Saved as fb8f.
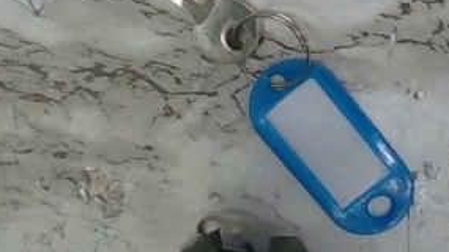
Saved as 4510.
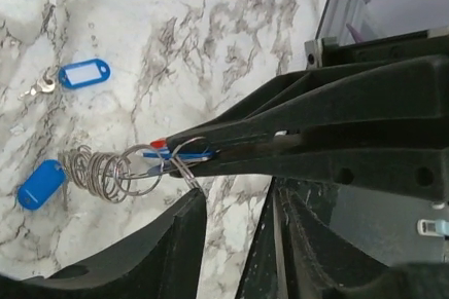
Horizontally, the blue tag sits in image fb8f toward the right.
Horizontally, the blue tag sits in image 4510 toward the left.
